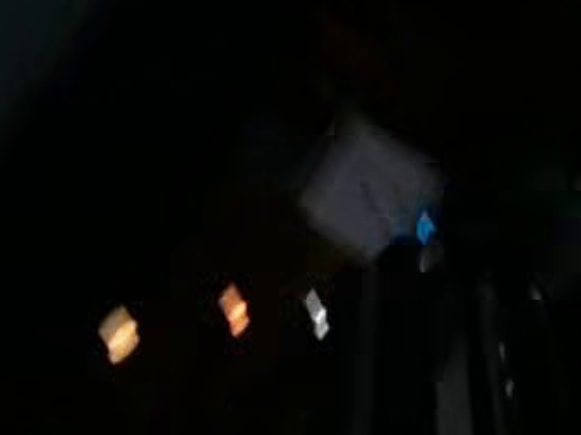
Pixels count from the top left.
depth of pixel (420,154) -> About 54.9 cm
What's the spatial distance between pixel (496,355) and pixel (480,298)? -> About 1.1 cm
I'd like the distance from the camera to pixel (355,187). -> About 56.4 cm
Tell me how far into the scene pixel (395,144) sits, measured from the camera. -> About 55.8 cm
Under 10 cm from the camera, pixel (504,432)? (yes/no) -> Yes
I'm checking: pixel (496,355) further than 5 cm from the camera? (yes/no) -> Yes
